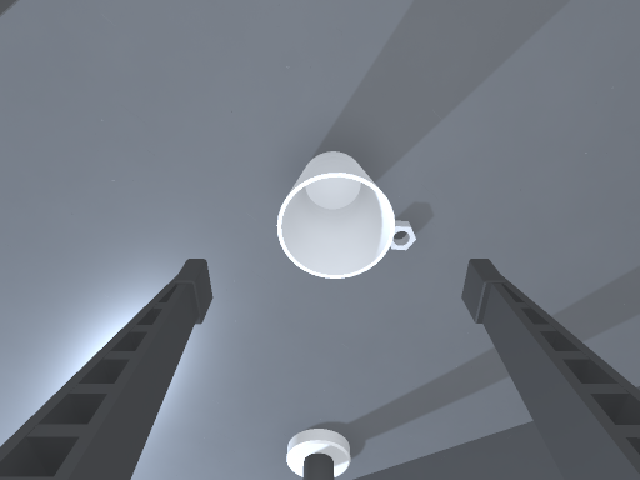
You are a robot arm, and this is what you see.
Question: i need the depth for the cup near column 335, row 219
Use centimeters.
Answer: 35.3

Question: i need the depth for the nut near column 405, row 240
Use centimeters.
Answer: 38.0

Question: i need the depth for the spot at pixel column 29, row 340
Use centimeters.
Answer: 45.6

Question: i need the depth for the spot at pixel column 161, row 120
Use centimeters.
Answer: 33.4

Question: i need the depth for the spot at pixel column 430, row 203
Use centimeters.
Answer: 36.8

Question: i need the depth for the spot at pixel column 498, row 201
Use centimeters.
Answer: 36.7

